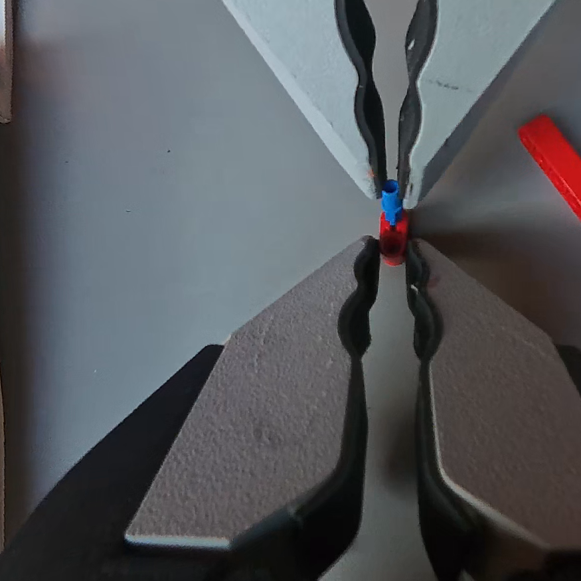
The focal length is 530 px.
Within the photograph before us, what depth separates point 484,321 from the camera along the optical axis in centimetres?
9.5

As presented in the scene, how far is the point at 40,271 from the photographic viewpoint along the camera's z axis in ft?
0.609

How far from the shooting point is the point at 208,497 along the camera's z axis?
0.073m

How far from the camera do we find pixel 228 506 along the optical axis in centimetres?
7.1

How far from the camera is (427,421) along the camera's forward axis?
0.078 meters

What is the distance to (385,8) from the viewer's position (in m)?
0.172

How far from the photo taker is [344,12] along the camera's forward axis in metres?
0.093
